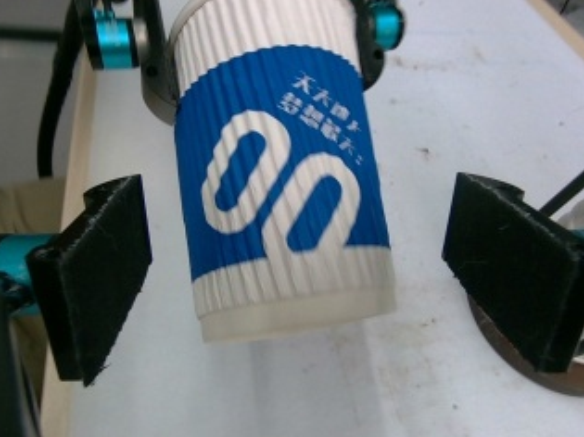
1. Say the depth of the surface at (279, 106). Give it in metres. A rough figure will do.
around 0.11 m
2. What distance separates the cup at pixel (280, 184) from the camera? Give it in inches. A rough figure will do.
around 4 in
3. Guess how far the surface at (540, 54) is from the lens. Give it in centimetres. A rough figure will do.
around 46 cm
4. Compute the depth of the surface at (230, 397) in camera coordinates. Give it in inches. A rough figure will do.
around 8 in
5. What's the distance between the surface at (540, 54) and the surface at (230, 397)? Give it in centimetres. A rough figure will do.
around 48 cm
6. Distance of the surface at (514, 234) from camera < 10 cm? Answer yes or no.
yes
